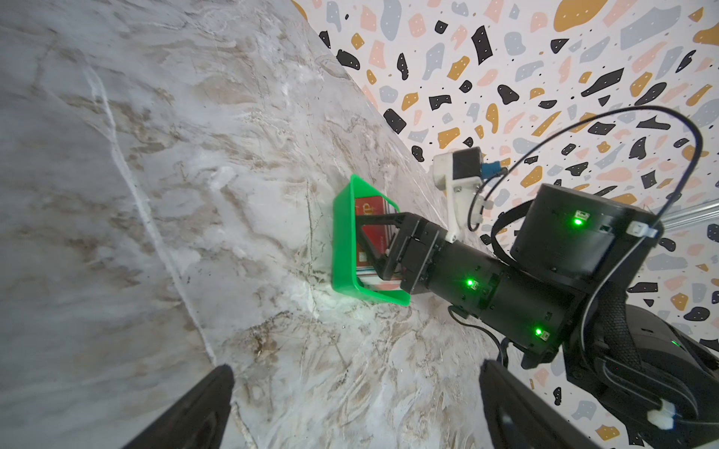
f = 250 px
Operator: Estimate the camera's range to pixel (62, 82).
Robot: From where the picture was taken, pixel (62, 82) is about 15.6 cm away.
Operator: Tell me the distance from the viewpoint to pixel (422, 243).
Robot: Pixel (422, 243) lies at roughly 23.2 cm from the camera.
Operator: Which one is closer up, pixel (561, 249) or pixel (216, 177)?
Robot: Between pixel (561, 249) and pixel (216, 177), the one more in the foreground is pixel (561, 249).
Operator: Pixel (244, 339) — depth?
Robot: Relative to the camera, pixel (244, 339) sits at a depth of 18.5 cm.
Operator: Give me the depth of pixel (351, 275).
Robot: Pixel (351, 275) lies at roughly 24.0 cm from the camera.
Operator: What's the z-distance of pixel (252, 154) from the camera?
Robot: The depth of pixel (252, 154) is 24.4 cm.
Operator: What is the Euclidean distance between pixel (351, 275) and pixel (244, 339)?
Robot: Pixel (244, 339) lies at a distance from pixel (351, 275) of about 10.1 cm.
